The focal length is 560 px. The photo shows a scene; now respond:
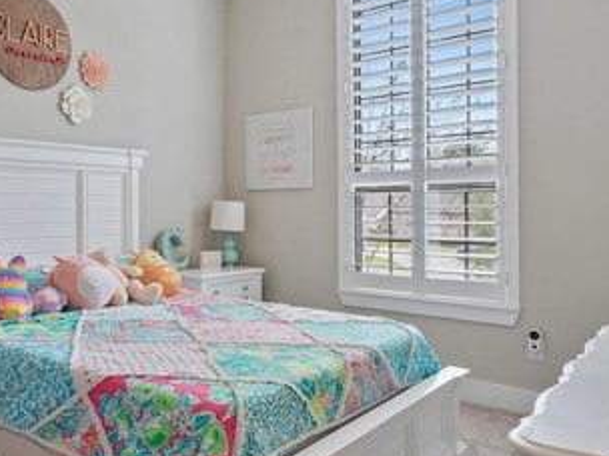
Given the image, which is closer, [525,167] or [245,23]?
[525,167]

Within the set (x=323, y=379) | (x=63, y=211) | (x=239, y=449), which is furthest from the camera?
(x=63, y=211)

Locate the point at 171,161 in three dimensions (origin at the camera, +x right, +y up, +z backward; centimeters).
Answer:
(-94, 47, -384)

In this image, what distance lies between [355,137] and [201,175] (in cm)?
116

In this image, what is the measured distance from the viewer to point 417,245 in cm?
355

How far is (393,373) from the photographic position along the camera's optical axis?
2128 mm

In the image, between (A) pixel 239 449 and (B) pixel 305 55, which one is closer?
(A) pixel 239 449

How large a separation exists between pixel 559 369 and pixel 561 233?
689mm

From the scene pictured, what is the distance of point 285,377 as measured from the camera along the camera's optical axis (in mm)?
1684

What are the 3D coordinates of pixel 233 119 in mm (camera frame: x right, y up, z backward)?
(-559, 836, -4255)

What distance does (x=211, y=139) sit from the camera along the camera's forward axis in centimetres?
420

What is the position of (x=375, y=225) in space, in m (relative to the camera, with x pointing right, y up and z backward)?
(0.41, 0.03, -3.70)

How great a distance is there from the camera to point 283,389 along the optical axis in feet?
5.29

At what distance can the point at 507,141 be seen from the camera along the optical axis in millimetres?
3275

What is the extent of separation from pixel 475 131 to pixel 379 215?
0.73 m

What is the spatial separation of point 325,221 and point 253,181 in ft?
2.14

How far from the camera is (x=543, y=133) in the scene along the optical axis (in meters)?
3.22

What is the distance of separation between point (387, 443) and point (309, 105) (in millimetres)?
2463

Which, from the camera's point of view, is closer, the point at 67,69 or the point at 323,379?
the point at 323,379

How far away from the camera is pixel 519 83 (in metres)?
3.25

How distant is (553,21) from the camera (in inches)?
125

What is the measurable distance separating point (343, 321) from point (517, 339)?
51.0 inches

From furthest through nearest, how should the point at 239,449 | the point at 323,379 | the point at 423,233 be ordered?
the point at 423,233
the point at 323,379
the point at 239,449
